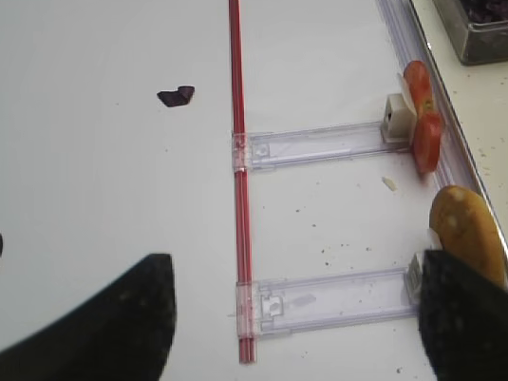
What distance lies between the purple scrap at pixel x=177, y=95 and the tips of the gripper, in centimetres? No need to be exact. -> about 37 centimetres
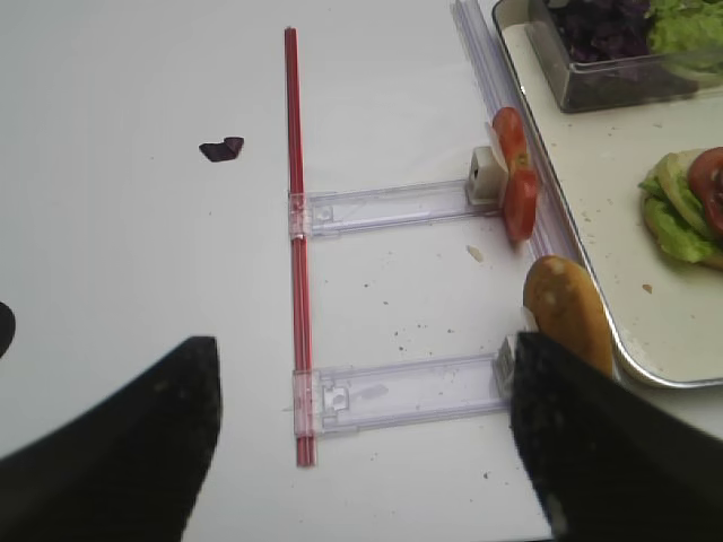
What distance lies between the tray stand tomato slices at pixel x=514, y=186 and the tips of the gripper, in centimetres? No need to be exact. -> about 26 centimetres
